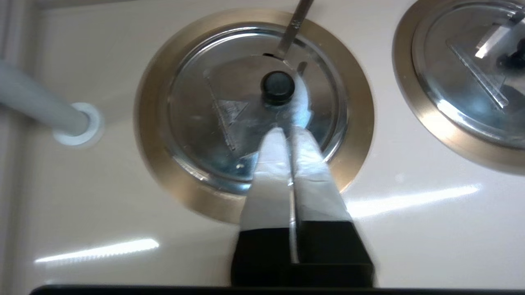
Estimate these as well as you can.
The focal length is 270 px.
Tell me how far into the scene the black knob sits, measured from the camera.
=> 33.4cm
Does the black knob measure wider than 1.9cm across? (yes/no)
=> yes
